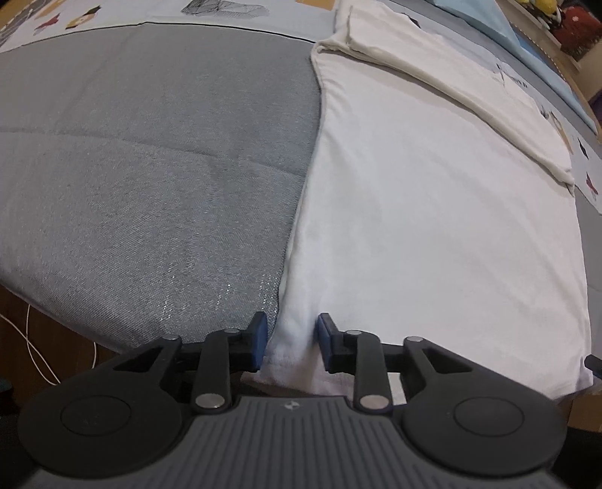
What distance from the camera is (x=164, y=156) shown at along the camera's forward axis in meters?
0.195

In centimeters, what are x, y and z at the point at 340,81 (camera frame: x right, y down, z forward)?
(4.8, -17.8, 25.0)

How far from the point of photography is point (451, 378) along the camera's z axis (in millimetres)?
64

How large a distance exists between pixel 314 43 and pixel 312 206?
0.229m

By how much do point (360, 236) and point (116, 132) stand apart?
0.225m

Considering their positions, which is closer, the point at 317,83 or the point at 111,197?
the point at 111,197

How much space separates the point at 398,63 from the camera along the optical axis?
0.259 meters

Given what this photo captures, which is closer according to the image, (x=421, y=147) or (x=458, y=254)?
(x=458, y=254)

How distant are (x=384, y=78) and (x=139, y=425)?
0.355 m

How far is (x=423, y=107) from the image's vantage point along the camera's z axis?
0.264 m

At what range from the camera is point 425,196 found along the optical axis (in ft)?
0.728

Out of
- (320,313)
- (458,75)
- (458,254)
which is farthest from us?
(458,75)

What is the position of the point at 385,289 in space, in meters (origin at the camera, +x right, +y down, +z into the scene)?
(0.065, 0.027, 0.190)

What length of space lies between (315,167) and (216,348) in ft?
0.533

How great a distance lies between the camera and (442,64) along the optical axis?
31.1 cm

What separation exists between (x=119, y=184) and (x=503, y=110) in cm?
53.6

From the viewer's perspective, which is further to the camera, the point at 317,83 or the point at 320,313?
the point at 317,83

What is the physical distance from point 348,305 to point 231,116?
0.587 feet

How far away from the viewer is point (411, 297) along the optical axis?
19.2 cm

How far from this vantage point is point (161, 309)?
0.165 m

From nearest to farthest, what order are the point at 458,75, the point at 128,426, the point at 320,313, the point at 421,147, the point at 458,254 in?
1. the point at 128,426
2. the point at 320,313
3. the point at 458,254
4. the point at 421,147
5. the point at 458,75

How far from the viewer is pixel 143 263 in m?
0.171

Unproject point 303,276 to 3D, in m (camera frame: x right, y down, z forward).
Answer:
(0.006, 0.016, 0.182)
